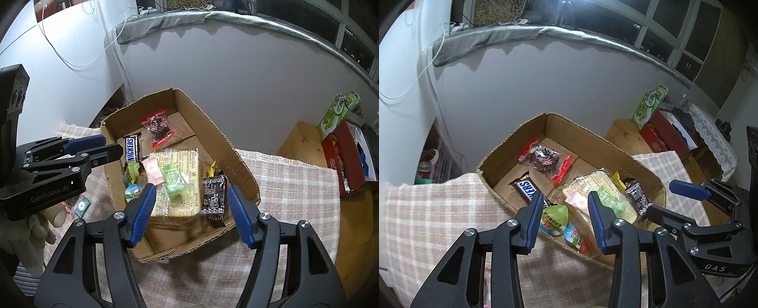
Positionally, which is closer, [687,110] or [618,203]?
[618,203]

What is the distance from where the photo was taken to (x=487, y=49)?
1.119 feet

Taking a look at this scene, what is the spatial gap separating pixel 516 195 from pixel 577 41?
1.791 ft

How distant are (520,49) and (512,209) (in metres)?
0.508

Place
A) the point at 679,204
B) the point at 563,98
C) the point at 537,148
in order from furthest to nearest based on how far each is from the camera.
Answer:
the point at 563,98 → the point at 679,204 → the point at 537,148

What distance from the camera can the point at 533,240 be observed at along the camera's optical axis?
0.075m

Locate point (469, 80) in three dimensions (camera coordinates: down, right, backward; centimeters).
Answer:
(-29.0, -36.3, -40.7)

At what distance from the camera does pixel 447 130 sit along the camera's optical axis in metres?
0.528

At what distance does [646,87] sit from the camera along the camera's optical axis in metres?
0.681

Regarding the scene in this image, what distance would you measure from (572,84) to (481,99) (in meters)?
0.393

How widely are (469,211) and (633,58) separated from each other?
79.6 centimetres

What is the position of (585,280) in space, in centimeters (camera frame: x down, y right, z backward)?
(18.2, 2.9, -15.6)

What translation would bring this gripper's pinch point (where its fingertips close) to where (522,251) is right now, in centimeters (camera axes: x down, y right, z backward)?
(1.7, -2.4, 6.5)

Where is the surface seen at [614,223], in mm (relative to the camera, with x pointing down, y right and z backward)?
(38, 28, -75)

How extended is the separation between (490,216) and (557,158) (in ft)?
0.466

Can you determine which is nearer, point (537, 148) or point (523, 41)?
point (537, 148)

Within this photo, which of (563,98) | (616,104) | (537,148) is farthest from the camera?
(616,104)

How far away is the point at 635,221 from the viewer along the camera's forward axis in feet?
0.618

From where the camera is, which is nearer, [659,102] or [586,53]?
[586,53]

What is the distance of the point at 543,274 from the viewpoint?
154 mm

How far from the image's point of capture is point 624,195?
0.210 m

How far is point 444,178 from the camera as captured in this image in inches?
21.68

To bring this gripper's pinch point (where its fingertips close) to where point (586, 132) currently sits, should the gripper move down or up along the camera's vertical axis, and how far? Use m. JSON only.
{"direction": "up", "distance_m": 0.078}

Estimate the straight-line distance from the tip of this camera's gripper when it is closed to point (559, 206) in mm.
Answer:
60

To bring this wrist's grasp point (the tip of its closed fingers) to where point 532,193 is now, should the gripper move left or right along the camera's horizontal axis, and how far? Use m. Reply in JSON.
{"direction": "left", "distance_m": 0.047}

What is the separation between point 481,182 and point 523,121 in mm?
497

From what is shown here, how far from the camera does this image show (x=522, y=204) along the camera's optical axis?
0.676 ft
